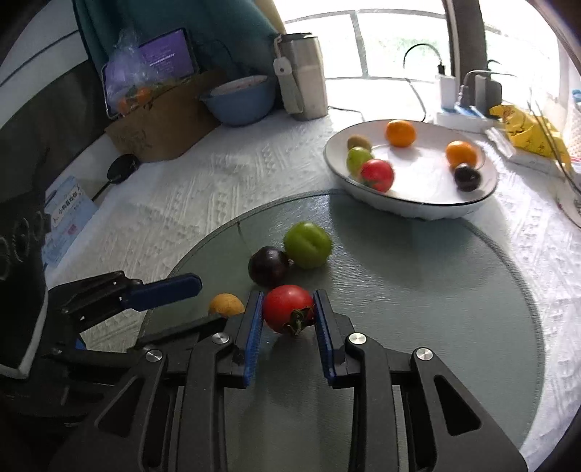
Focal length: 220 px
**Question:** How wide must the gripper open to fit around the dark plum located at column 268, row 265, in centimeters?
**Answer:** Around 2.7 cm, I'd say.

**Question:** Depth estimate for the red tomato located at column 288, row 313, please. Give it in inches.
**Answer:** Close to 4.2 in.

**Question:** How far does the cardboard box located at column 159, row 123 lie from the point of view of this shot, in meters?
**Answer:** Approximately 0.323 m.

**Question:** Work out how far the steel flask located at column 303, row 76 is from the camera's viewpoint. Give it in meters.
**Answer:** Roughly 0.291 m.

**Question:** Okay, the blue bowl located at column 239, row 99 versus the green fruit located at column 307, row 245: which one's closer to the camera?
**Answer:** Should be the green fruit.

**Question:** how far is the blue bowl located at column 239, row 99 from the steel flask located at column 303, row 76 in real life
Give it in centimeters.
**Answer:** 12.5 cm

